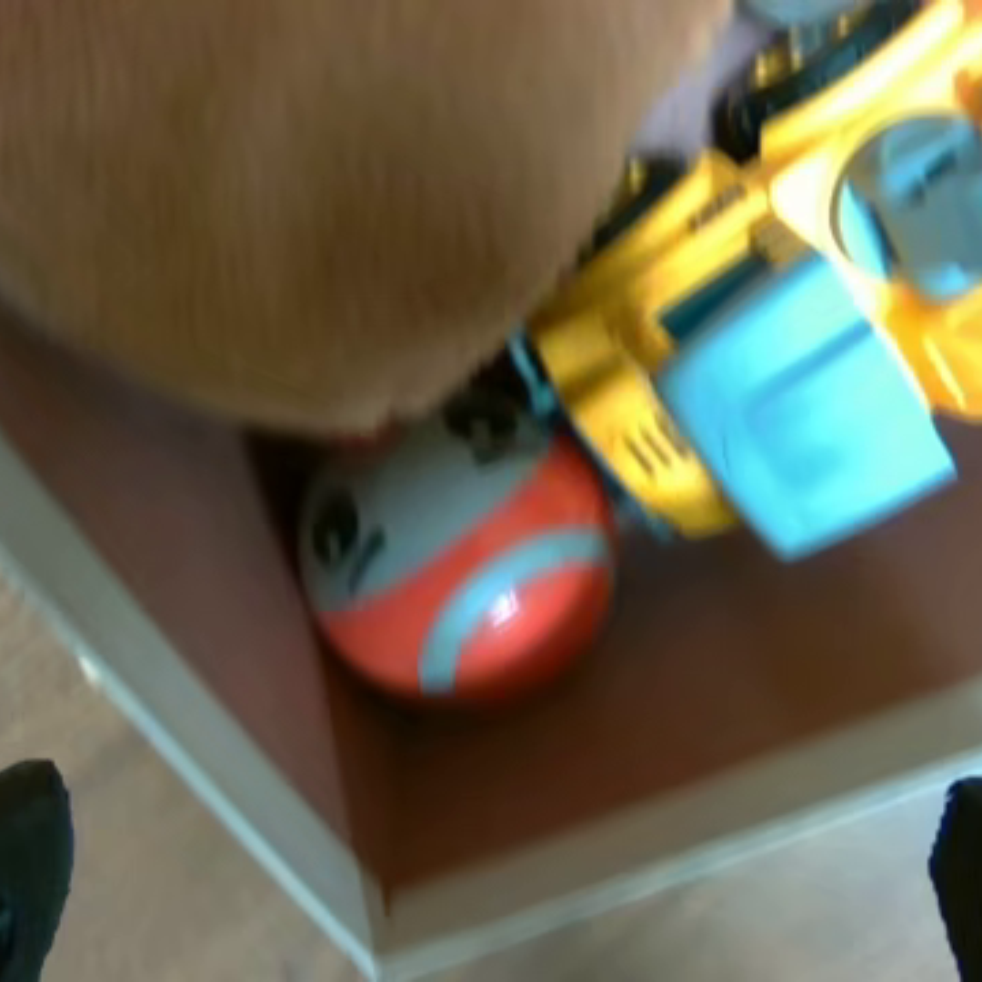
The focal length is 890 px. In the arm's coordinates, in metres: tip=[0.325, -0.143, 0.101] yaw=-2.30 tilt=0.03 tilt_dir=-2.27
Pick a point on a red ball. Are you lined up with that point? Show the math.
Red ball: at (459, 527)
Spot straight below the gripper: (493, 555)
Offset right in the image ~ -0.005 m
Offset up in the image ~ 0.005 m
Image right, in the arm's axes = (cos(yaw), sin(yaw)) = (cos(-2.30), sin(-2.30)) = (-0.666, -0.746)
Image up, in the arm's axes = (-sin(yaw), cos(yaw)) = (0.746, -0.666)
Move = offset right * image right + offset up * image up = -0.005 * (-0.666, -0.746) + 0.005 * (0.746, -0.666) = (0.007, 0.000) m
New position = tip + move = (0.325, -0.143) + (0.007, 0.000) = (0.332, -0.143) m
Length of the move = sqrt(0.007**2 + 0.000**2) = 0.007 m
Lined up (within 0.02 m)? 0.007 < 0.02, so yes
